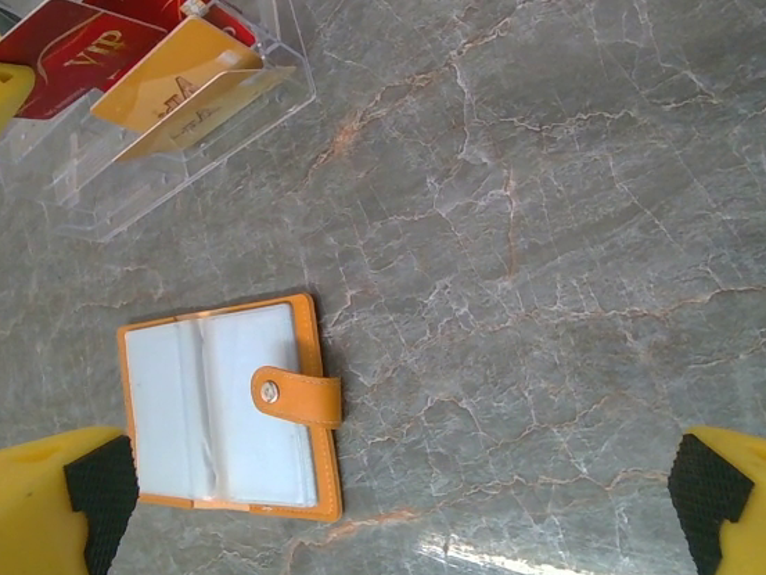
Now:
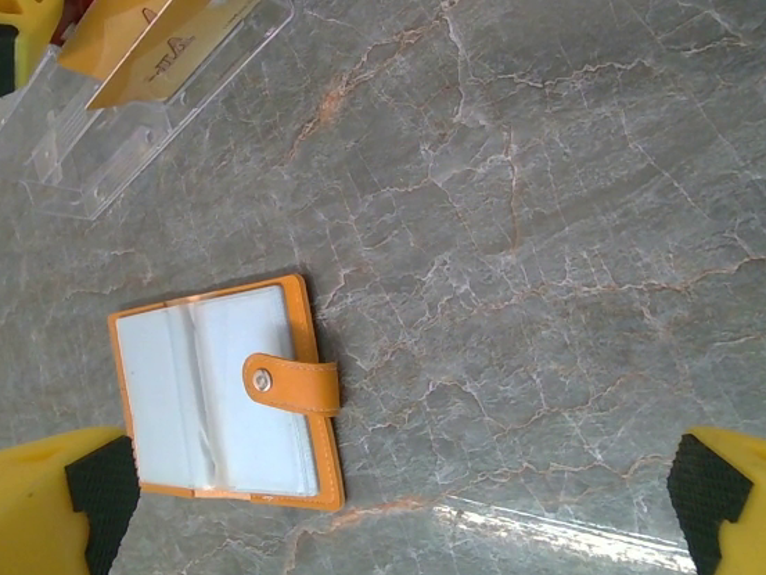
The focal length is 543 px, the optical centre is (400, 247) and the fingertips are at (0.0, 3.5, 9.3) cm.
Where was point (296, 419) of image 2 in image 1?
[298, 431]
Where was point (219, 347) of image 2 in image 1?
[227, 360]
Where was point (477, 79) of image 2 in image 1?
[481, 121]
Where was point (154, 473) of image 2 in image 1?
[154, 483]
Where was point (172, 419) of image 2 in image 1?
[176, 429]
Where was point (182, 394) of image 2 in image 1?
[187, 405]
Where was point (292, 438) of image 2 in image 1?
[294, 449]
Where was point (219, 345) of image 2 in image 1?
[227, 358]
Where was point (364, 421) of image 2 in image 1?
[364, 435]
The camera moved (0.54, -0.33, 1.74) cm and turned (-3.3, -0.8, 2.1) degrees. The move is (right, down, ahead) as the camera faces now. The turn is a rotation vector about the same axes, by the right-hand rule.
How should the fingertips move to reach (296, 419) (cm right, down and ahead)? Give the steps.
Match in image 1: (298, 431)
Lens distortion: small
Corrected for the turn = (298, 431) rotated by (3.3, 0.8, -2.1) degrees = (314, 400)
Parallax in y = 400 - 419 = -19 px
Pixels from centre = 400 - 247 = 153 px
Depth = (focal length · move down - pixels from centre · move ahead) / parallax = (543 · (-0.33) - 153 · 1.74) / (-19) = (-179.19 - 266.22) / (-19) = -445.41 / (-19) = 23.4 cm
Right of the camera = (x - centre x) · depth / focal length = (296 - 400) · 23.4 / 543 = -4.5 cm
Down from the camera = (y - centre y) · depth / focal length = (419 - 247) · 23.4 / 543 = 7.4 cm
From the fingertips = (right, down, depth) - fingertips = (-4.5, 7.4, 23.4) - (0.0, 3.5, 9.3) = (-4.5, 3.9, 14.1) cm
Would the fingertips close on that exact spot? no
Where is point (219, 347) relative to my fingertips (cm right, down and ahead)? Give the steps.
Match in image 1: (227, 360)
Lens distortion: small
Corrected for the turn = (227, 360) rotated by (3.3, 0.8, -2.1) degrees = (241, 333)
Parallax in x = 241 - 219 = 22 px
Pixels from centre = 241 - 400 = -159 px
Depth = (focal length · move right - pixels from centre · move ahead) / parallax = (543 · 0.54 - (-159) · 1.74) / 22 = (293.22 - (-276.66)) / 22 = 569.88 / 22 = 25.9 cm
Right of the camera = (x - centre x) · depth / focal length = (219 - 400) · 25.9 / 543 = -8.6 cm
Down from the camera = (y - centre y) · depth / focal length = (347 - 247) · 25.9 / 543 = 4.8 cm
From the fingertips = (right, down, depth) - fingertips = (-8.6, 4.8, 25.9) - (0.0, 3.5, 9.3) = (-8.6, 1.3, 16.6) cm
Would the fingertips close on that exact spot? no
